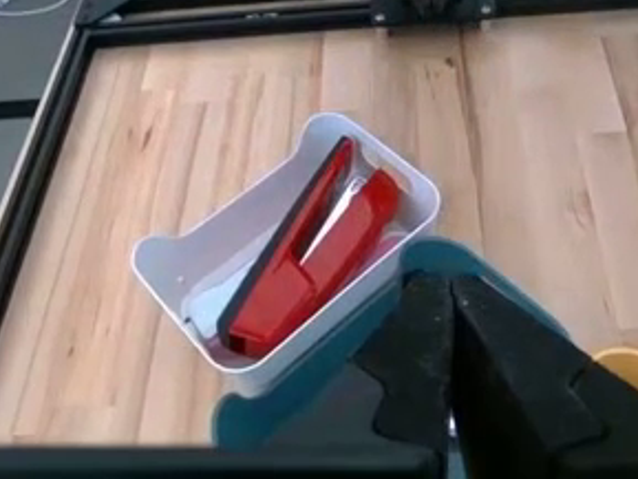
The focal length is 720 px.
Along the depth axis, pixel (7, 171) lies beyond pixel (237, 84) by 118.2 cm.
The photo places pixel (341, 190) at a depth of 54.3 cm.
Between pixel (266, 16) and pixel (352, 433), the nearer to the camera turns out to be pixel (352, 433).
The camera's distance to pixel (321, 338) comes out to 48.3 cm.
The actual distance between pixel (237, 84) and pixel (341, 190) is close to 23.4 cm.
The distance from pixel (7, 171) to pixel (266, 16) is 136.5 cm.
